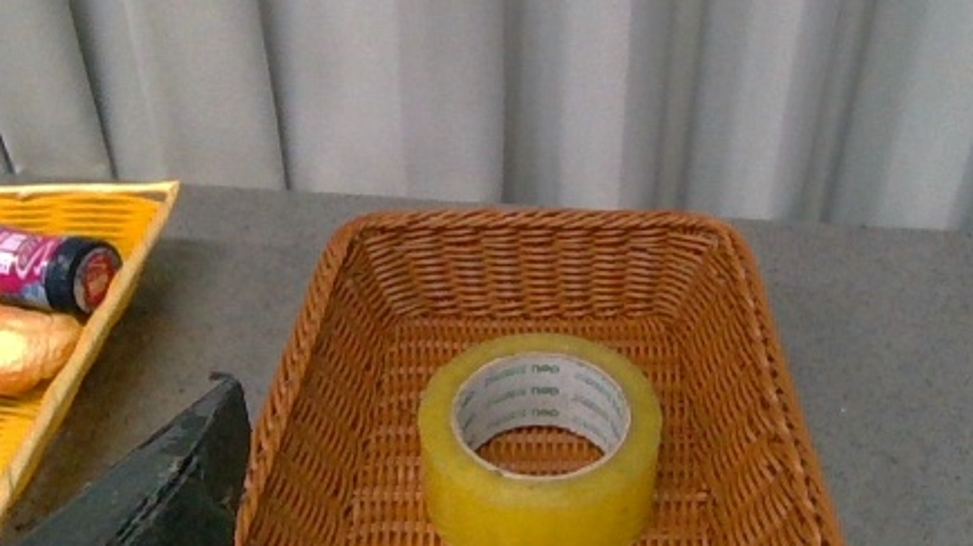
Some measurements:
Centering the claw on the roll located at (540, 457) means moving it 0.1 cm to the left and 26.9 cm down.
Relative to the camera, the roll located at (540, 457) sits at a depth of 45.2 cm.
